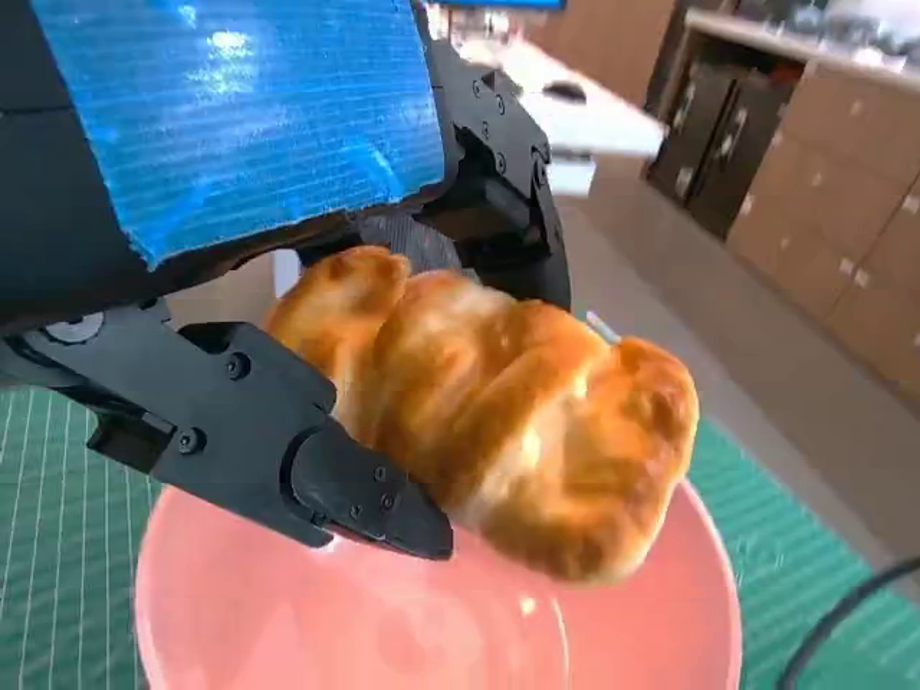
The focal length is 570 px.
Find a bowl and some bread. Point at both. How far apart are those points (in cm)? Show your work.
Bowl: at (232, 617), depth ≈ 19.1 cm
Bread: at (503, 424), depth ≈ 11.4 cm
Offset in the image plane ≈ 11.6 cm
Depth offset = 19.1 - 11.4 = 7.7 cm
Straight-line distance = √(offset in the image plane² + depth offset²) = √(11.6² + 7.7²) = 13.9 cm
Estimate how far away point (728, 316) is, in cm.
205.9
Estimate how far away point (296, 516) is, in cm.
9.8
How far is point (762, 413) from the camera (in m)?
1.606
